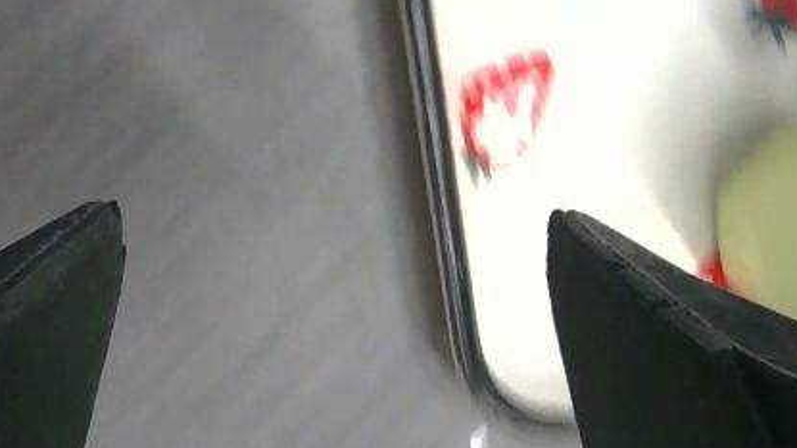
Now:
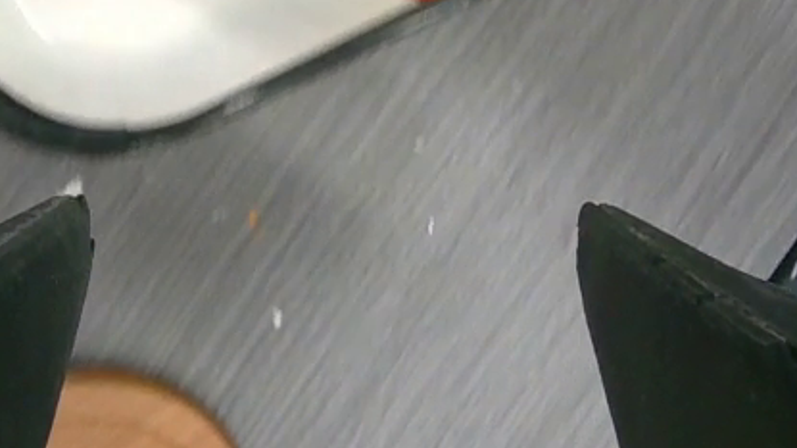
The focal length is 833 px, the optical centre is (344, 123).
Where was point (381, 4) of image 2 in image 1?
hidden
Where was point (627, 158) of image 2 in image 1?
out of view
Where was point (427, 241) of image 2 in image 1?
out of view
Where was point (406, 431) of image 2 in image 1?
out of view
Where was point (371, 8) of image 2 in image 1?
hidden
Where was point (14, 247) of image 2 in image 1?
on the gripper
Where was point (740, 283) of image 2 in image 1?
on the gripper
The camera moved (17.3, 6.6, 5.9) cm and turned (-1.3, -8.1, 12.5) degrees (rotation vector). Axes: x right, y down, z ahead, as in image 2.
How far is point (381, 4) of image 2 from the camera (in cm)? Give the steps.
Match in image 1: hidden, so can't triangulate
Depth ≈ 21.4 cm
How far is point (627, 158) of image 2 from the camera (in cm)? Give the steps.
Match in image 1: out of view, so can't triangulate
Depth ≈ 24.7 cm
